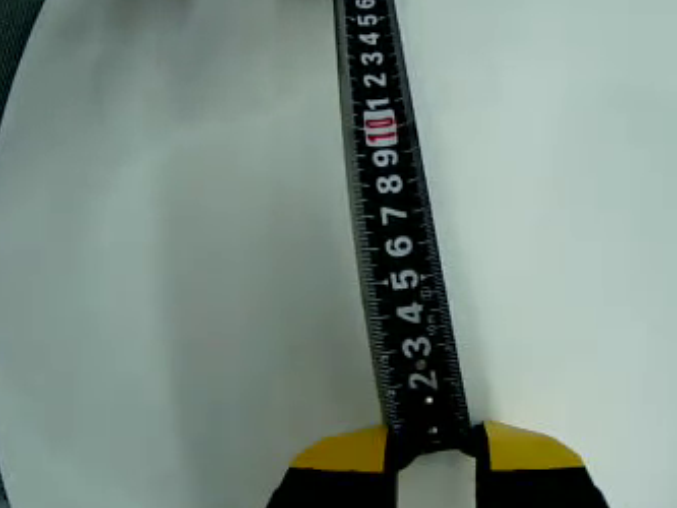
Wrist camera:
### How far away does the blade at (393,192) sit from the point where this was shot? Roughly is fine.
roughly 124 mm

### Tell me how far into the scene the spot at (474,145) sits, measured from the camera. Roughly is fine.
roughly 139 mm

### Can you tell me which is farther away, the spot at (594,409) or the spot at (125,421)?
the spot at (125,421)

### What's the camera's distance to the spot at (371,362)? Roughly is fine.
roughly 135 mm

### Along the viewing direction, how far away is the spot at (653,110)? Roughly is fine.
roughly 123 mm

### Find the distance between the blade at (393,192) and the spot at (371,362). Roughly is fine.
roughly 55 mm

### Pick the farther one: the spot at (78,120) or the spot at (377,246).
the spot at (78,120)

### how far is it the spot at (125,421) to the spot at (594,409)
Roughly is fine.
roughly 178 mm

